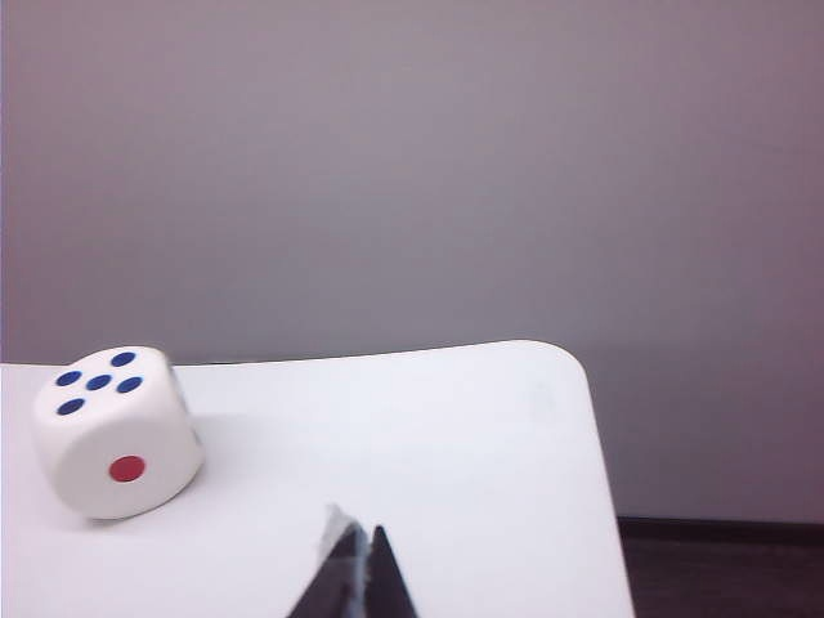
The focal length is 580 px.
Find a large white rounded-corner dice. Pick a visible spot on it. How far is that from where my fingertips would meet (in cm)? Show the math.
Where the fingertips would meet: pixel (364, 535), depth: about 9.6 cm
Large white rounded-corner dice: pixel (117, 433), depth: about 34.9 cm
Forward = object depth - fingertip depth = 34.9 - 9.6 = 25.3 cm
Right of the fingertips: about -17.0 cm
Down from the fingertips: about 3.8 cm
Distance = sqrt(forward^2 + right^2 + down^2) = sqrt(25.3^2 + (-17.0)^2 + 3.8^2) = 30.7 cm
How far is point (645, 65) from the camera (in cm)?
66.4
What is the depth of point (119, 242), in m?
0.88
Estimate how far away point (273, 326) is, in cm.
93.1
